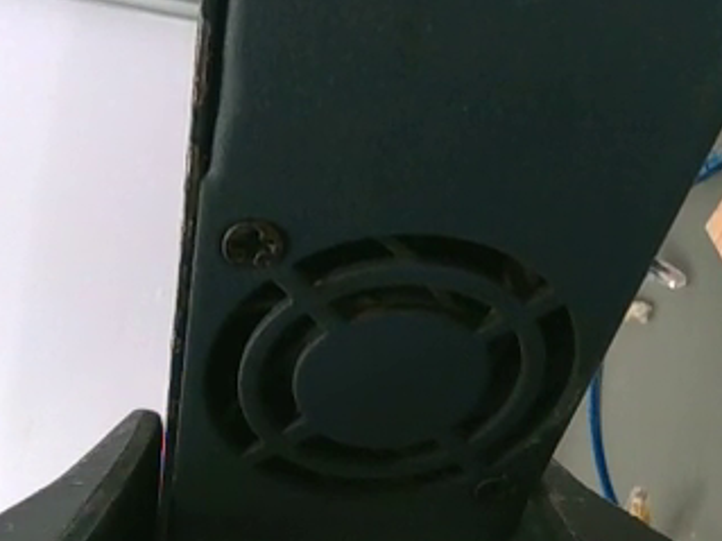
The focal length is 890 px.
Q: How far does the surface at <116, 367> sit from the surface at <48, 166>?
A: 22.4 centimeters
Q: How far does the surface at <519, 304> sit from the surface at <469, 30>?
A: 2.8 centimeters
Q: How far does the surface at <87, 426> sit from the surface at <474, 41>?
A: 92.2 centimeters
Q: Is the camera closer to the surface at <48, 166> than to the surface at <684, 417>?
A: no
